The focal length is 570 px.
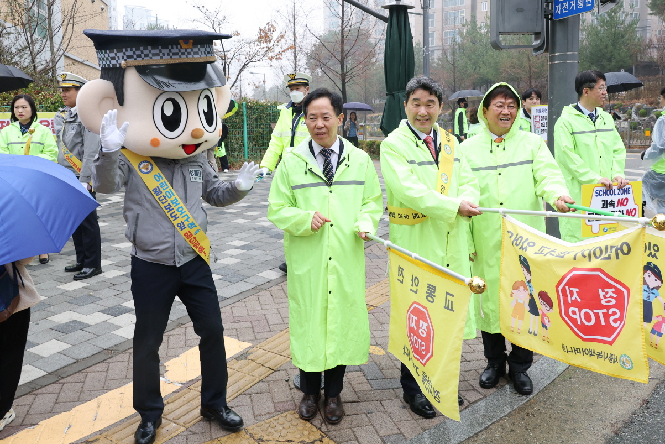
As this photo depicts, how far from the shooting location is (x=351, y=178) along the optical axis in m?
3.53

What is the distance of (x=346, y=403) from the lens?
3812 mm

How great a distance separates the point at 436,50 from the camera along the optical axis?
256ft

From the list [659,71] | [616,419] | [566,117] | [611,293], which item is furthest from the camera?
[659,71]

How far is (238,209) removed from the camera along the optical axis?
37.1ft

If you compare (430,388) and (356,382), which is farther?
(356,382)

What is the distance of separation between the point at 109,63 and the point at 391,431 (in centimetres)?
265

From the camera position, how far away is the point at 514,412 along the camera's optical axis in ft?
12.1

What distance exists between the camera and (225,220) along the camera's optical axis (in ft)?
33.4

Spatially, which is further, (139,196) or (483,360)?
(483,360)

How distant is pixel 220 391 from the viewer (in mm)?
3522

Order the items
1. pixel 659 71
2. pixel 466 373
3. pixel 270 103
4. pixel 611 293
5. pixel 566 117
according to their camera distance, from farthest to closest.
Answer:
pixel 659 71 > pixel 270 103 > pixel 566 117 > pixel 466 373 > pixel 611 293

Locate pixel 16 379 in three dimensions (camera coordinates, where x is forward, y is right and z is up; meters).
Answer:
(3.57, -1.90, -0.95)

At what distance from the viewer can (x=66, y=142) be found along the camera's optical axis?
259 inches

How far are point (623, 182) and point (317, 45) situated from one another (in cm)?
2210

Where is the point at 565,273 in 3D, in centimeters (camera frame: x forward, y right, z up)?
(307, 128, -28)

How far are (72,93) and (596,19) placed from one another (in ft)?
139

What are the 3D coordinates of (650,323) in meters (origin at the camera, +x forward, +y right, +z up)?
(2.96, 1.69, -0.54)

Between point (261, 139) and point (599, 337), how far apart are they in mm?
19151

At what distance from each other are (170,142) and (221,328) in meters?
1.14

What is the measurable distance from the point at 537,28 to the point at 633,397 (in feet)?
11.0

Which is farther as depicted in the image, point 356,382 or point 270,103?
point 270,103

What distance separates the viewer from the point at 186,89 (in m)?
3.11
